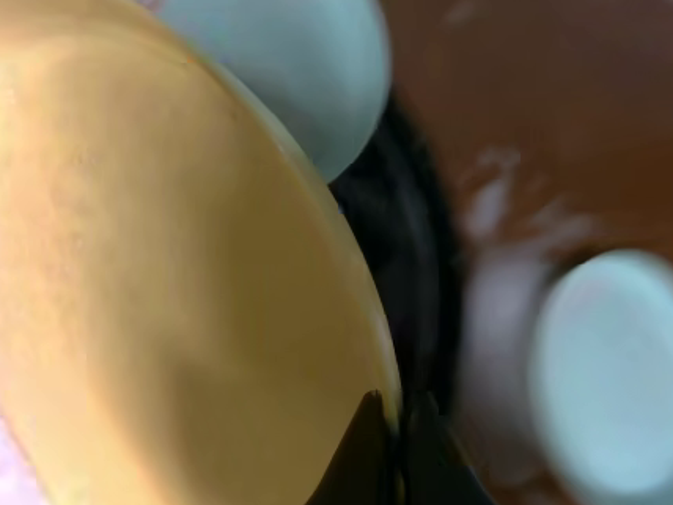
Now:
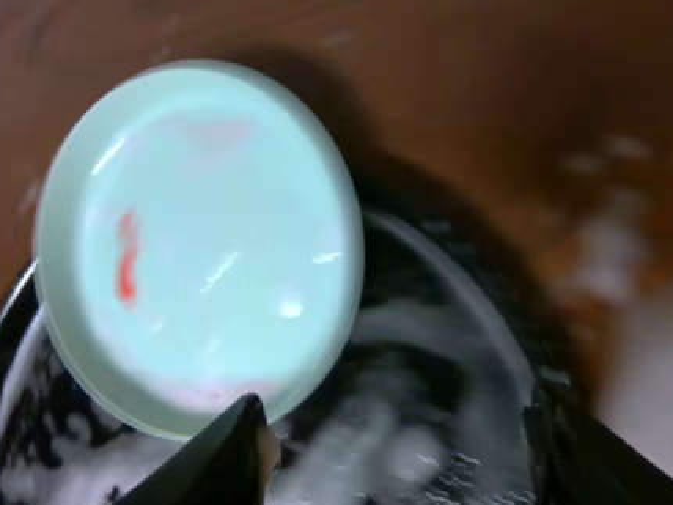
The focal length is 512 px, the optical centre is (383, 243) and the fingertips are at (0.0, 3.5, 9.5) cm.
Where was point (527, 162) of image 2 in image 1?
[460, 142]
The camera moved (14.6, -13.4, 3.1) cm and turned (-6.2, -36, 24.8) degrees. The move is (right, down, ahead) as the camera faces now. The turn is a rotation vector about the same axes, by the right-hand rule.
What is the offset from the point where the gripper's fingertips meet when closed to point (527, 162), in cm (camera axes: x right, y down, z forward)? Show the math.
Same point in image 1: (460, 142)
Lens distortion: small
Without the rotation = (460, 142) rotated by (6.2, 36, -24.8) degrees = (787, -82)
Parallax in x = 787 - 527 = 260 px
Pixels from centre = 787 - 383 = 404 px
Depth = (focal length * move right - pixels from centre * move ahead) / parallax = (512 * 14.6 - 404 * 3.1) / 260 = (7475.2 - 1252.4) / 260 = 6222.8 / 260 = 23.9 cm
Right of the camera = (x - centre x) * depth / focal length = (527 - 383) * 23.9 / 512 = 6.7 cm
Down from the camera = (y - centre y) * depth / focal length = (162 - 243) * 23.9 / 512 = -3.8 cm
Offset = (right, down, depth) - fingertips = (6.7, -3.8, 23.9) - (0.0, 3.5, 9.5) = (6.7, -7.3, 14.4) cm
Would closing now pinch that exact spot? no
